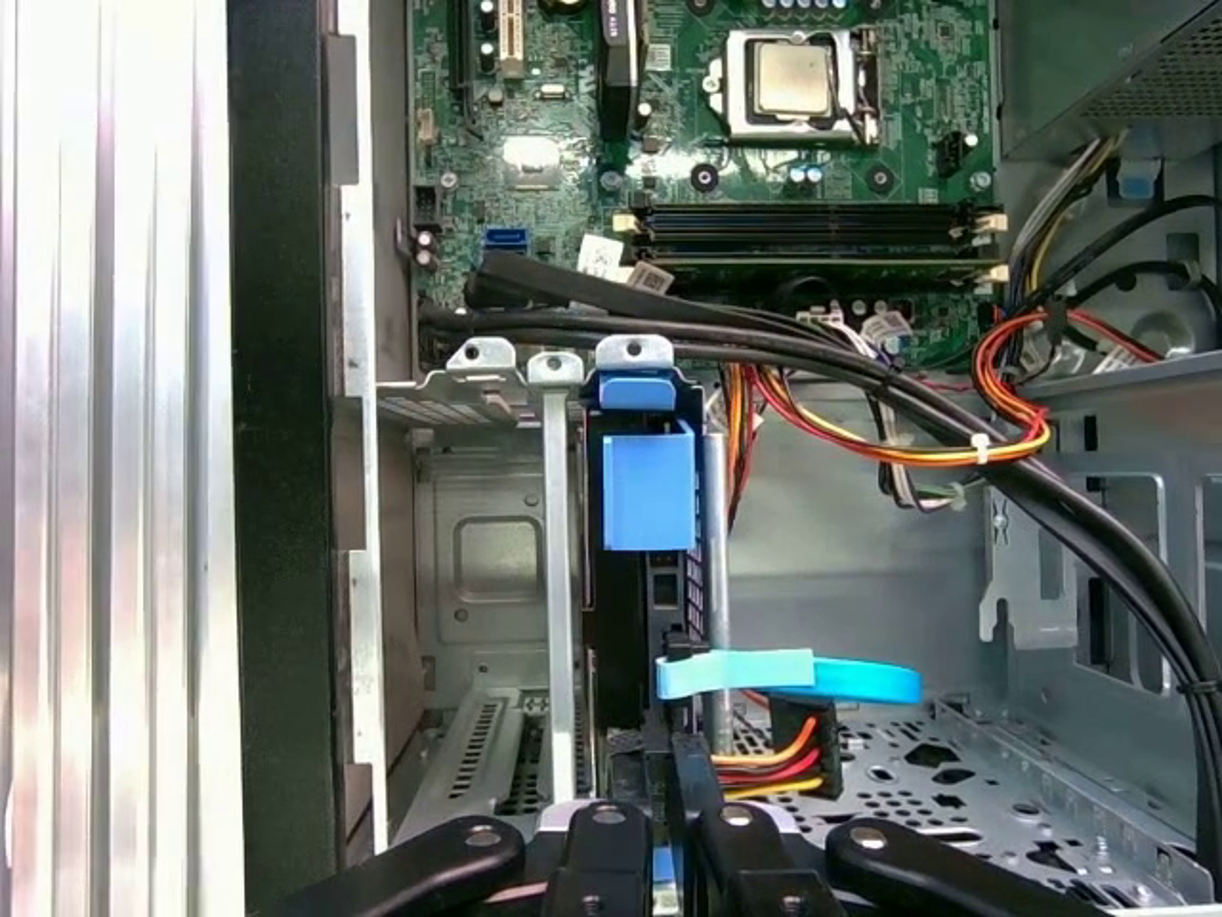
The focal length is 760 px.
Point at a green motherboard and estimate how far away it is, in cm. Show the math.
Location: (510, 151)
Edge pixels: (411, 152), (993, 152)
Span in the image = 993 - 411 = 582 px
True span ≈ 24.6 cm
Depth = focal length * true span / span in the image = 760 * 24.6 / 582 = 32.1 cm
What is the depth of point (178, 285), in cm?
31.9
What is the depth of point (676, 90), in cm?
31.3
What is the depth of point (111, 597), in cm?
31.6
